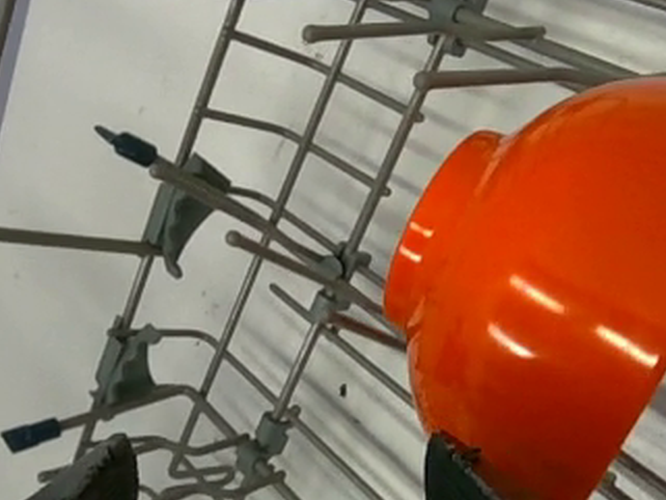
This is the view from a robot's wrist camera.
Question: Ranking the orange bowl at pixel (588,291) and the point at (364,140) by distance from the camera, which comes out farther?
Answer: point at (364,140)

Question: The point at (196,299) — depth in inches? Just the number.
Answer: 16.9

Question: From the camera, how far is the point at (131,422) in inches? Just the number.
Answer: 18.4

